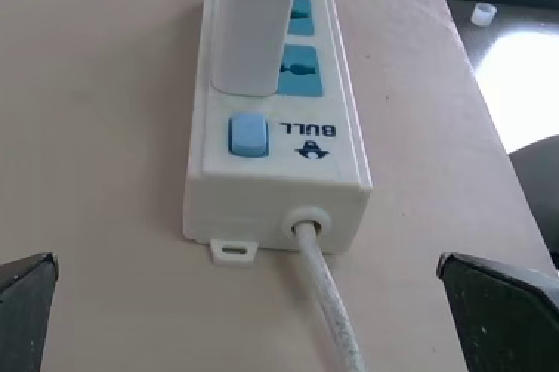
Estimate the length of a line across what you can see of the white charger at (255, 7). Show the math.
Physical size ≈ 2.3 cm
Endpoints: (215, 3), (290, 12)
Size in pixels = √((290 − 215)² + (12 − 3)²) = 76 px
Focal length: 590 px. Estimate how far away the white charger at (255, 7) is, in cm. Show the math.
Distance from the camera = focal length × physical size ÷ size in pixels = 590 × 2.3 ÷ 76 = 17.9 cm
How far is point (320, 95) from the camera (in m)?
0.199
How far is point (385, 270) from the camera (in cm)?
19.3
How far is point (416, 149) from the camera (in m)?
0.232
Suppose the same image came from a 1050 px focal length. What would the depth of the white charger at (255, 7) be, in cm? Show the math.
Distance from the camera = focal length × physical size ÷ size in pixels = 1050 × 2.3 ÷ 76 = 31.8 cm
